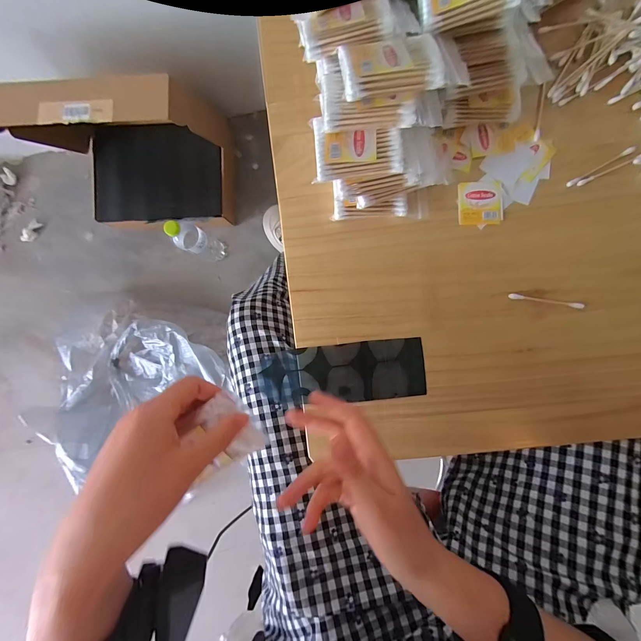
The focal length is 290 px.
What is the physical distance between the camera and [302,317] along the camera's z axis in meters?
0.307

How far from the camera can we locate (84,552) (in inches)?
6.24

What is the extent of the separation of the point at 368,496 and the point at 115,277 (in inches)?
37.32

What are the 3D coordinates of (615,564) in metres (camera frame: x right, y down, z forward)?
(0.288, 0.238, 0.286)

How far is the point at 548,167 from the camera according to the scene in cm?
29.6

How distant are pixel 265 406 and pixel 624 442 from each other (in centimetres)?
38.6

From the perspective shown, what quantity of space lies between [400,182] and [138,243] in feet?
2.785

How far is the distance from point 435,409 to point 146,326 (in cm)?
61.9

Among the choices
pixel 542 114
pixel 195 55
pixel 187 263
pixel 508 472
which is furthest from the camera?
pixel 187 263

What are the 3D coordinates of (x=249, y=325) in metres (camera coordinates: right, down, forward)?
(-0.086, 0.006, 0.356)

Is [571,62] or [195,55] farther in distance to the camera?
[195,55]

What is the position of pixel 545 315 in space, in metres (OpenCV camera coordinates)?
(0.226, -0.005, 0.294)

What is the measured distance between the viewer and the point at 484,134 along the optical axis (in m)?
0.297

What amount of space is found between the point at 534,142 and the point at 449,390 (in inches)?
10.39

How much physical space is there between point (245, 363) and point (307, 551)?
20.5cm

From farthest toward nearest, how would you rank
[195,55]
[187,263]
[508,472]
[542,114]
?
[187,263] > [195,55] > [508,472] > [542,114]

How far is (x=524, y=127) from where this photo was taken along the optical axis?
29.6cm

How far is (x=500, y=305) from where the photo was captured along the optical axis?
0.973 ft

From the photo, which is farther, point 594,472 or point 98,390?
point 98,390

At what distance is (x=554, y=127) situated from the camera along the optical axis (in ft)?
0.963

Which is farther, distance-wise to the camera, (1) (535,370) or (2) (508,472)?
(2) (508,472)

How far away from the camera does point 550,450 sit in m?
0.340

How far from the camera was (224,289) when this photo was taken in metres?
0.862
